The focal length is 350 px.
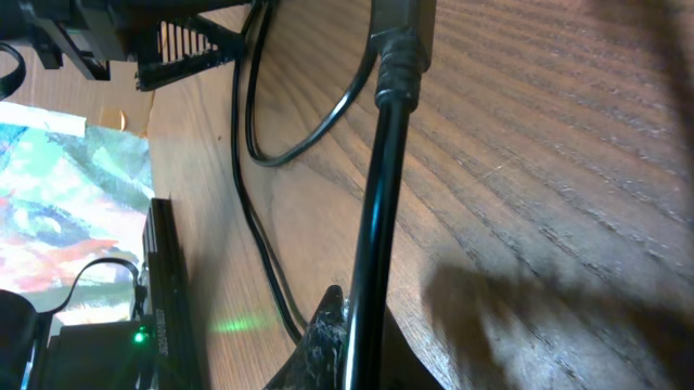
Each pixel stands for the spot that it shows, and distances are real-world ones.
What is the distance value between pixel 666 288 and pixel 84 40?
7.91 inches

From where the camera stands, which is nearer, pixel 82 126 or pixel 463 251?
pixel 463 251

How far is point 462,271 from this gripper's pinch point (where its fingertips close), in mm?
35

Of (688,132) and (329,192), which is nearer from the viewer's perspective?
(688,132)

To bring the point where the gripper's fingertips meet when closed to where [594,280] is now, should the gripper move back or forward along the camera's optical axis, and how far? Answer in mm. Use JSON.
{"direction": "back", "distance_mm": 23}

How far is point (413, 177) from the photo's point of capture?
0.377 feet

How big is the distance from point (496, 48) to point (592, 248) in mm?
58

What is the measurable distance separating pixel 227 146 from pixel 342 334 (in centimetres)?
23.7

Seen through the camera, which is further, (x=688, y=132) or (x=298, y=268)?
(x=298, y=268)

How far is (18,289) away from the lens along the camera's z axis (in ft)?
2.617

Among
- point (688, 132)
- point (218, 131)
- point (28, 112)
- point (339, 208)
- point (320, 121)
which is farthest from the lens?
point (28, 112)

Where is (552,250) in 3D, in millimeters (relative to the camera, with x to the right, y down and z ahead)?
(47, 13, 79)

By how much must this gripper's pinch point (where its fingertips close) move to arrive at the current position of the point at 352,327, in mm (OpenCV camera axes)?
(2, -14, -40)

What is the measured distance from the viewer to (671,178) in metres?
0.064

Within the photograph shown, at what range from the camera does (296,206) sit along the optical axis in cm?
17.5

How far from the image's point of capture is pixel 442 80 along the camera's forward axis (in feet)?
0.363

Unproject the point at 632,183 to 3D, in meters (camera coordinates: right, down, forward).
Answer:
(0.057, -0.002, 0.069)

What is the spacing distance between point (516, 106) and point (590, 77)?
1.7cm

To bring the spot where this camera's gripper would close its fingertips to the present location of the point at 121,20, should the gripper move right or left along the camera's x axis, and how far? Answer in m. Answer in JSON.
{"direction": "left", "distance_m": 0.087}

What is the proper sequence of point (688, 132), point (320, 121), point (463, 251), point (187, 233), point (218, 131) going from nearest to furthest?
1. point (688, 132)
2. point (463, 251)
3. point (320, 121)
4. point (218, 131)
5. point (187, 233)

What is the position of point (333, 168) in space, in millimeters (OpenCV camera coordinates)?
(-4, -11, 153)

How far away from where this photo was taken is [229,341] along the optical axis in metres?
0.223

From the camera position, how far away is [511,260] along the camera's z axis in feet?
0.281

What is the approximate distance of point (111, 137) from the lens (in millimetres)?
719

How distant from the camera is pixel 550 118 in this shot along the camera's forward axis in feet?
0.271

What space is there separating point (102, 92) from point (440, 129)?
0.752 m
